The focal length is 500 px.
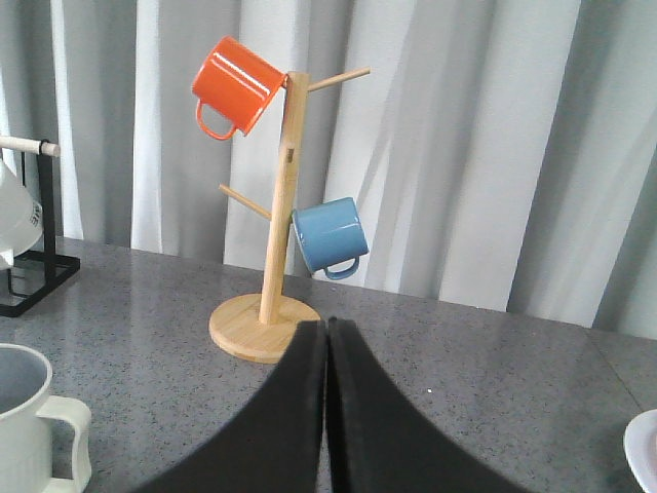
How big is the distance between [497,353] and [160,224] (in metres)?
0.478

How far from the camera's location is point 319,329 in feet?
0.351

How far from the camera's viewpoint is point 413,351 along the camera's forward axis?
585 mm

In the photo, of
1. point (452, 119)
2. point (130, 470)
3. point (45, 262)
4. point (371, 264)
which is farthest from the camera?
point (371, 264)

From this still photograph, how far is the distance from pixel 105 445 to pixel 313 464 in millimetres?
406

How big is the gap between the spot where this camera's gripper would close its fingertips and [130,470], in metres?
0.338

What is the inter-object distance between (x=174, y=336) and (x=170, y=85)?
0.312 metres

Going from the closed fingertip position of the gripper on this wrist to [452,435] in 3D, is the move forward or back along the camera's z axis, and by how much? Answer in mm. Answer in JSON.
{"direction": "forward", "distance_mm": 349}

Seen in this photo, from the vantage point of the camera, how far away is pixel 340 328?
4.26 inches

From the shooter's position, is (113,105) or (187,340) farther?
(113,105)

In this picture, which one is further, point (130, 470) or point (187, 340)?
point (187, 340)

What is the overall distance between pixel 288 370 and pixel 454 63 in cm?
60.3

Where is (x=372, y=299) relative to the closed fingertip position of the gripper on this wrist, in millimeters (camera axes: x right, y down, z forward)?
(54, 55, 570)

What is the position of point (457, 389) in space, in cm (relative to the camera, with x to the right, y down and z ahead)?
(13.1, 16.2, 53.1)

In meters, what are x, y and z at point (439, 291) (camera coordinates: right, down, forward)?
(0.155, 0.080, 0.723)

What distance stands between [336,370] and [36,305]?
580 mm

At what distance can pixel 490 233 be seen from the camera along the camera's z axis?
26.57 inches

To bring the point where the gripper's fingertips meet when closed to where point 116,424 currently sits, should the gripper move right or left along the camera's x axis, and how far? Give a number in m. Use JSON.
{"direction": "left", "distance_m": 0.180}

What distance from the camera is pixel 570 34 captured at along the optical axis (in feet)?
1.876

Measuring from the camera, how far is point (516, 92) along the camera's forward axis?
603mm

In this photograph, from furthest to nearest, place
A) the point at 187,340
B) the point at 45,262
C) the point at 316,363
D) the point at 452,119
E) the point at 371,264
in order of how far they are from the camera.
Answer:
the point at 371,264
the point at 452,119
the point at 45,262
the point at 187,340
the point at 316,363

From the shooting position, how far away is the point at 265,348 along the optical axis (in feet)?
1.739

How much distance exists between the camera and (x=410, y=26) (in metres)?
0.581

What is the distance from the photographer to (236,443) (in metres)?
0.067

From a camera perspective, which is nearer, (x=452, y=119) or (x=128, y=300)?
(x=128, y=300)

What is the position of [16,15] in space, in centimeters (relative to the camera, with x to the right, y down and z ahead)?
(-39.7, -27.7, 63.7)

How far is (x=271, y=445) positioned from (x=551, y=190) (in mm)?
669
